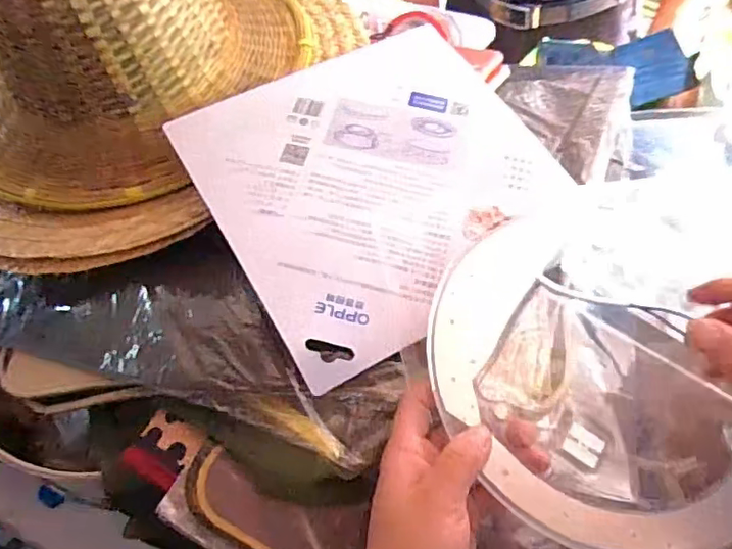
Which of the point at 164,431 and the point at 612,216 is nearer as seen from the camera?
the point at 164,431

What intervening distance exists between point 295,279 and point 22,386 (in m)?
0.236

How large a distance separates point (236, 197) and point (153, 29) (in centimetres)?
15.7

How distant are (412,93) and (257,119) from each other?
129 millimetres

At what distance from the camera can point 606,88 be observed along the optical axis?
0.501 meters

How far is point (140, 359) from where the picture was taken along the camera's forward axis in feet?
1.336

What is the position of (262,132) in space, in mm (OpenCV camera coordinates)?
(-80, -110, 458)

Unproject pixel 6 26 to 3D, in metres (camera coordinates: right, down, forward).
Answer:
(-0.272, -0.188, 0.448)

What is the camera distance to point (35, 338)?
47.3 cm

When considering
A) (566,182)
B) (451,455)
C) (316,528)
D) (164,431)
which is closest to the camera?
(451,455)

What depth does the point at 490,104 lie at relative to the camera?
486 mm

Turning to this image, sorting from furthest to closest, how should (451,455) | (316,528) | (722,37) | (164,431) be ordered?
(722,37) > (164,431) > (316,528) > (451,455)

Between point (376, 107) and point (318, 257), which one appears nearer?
point (318, 257)

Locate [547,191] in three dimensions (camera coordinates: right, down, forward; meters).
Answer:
(0.138, -0.063, 0.450)

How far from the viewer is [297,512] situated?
35.0 centimetres

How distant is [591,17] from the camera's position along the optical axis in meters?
1.075

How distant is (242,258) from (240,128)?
0.396ft

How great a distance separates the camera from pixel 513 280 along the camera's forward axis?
38.3cm

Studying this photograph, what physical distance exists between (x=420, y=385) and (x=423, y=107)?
0.793ft

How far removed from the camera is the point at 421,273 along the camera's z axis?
40.2 centimetres

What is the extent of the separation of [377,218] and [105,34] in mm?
248

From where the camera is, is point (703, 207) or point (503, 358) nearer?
point (503, 358)

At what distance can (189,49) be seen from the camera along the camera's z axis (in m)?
0.487
